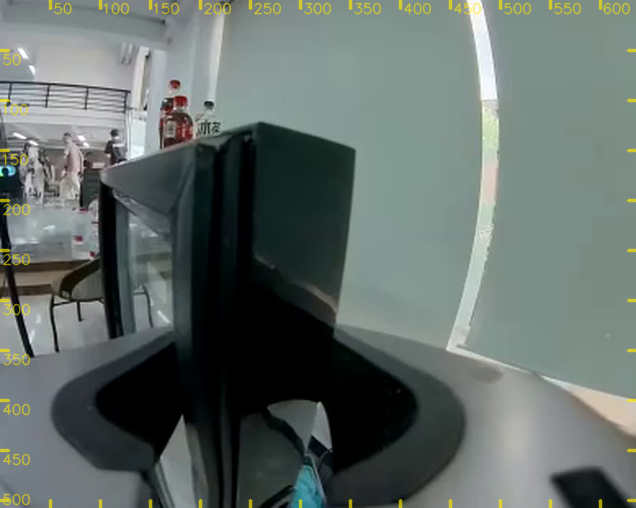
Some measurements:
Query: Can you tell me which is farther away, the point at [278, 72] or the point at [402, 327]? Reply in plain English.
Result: Out of the point at [278, 72] and the point at [402, 327], the one further from the camera is the point at [278, 72].
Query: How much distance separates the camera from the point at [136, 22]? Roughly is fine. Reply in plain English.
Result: The camera sees the point at [136, 22] at a depth of 58 inches.
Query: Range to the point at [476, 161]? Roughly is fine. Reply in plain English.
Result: The depth of the point at [476, 161] is 25 inches.
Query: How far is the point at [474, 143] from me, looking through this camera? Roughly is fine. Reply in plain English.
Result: The distance between the lens and the point at [474, 143] is 25 inches.
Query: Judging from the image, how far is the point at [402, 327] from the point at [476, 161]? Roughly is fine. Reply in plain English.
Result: From the point at [402, 327] to the point at [476, 161] it is 23 inches.
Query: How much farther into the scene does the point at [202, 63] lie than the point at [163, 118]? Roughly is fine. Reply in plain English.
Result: The point at [202, 63] is more remote from the camera than the point at [163, 118] by 37 inches.
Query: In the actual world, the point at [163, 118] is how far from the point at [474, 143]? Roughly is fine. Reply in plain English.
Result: The distance from the point at [163, 118] to the point at [474, 143] is 33 inches.
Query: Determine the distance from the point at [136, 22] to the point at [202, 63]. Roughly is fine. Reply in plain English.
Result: The real-world distance between the point at [136, 22] and the point at [202, 63] is approximately 59 inches.
